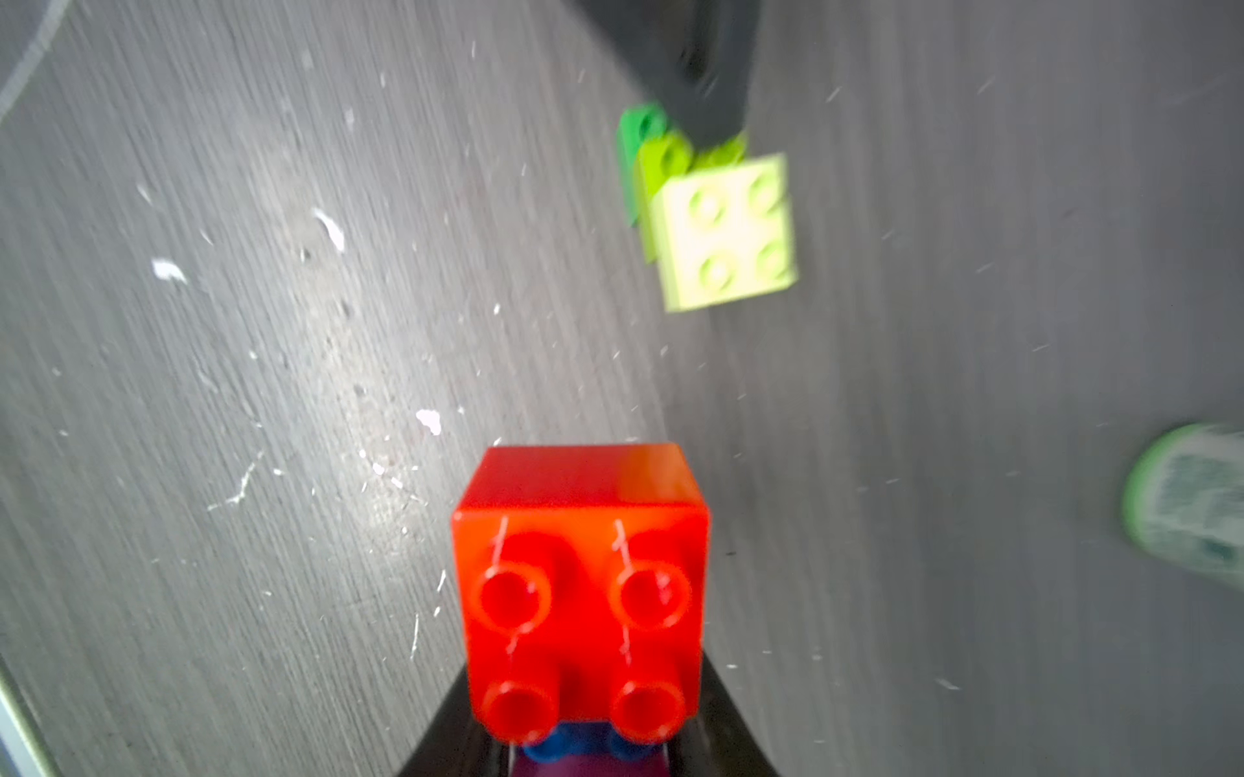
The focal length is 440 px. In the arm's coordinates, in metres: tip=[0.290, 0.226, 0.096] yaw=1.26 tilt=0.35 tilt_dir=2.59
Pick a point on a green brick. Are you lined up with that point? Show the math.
Green brick: pixel (723, 233)
Going straight down, the gripper lands at: (587, 492)
Gap right in the image ≈ 0.034 m
Gap up in the image ≈ 0.088 m
Image right, in the arm's axes = (cos(yaw), sin(yaw)) = (cos(1.26), sin(1.26)) = (0.306, 0.952)
Image up, in the arm's axes = (-sin(yaw), cos(yaw)) = (-0.952, 0.306)
Move = gap right * image right + gap up * image up = 0.034 * (0.306, 0.952) + 0.088 * (-0.952, 0.306) = (-0.073, 0.059) m
Target = tip + move = (0.290, 0.226) + (-0.073, 0.059) = (0.217, 0.285) m
Length of the move = sqrt((-0.073)^2 + 0.059^2) = 0.094 m
Lined up (within 0.02 m)? 0.094 >= 0.02, so no
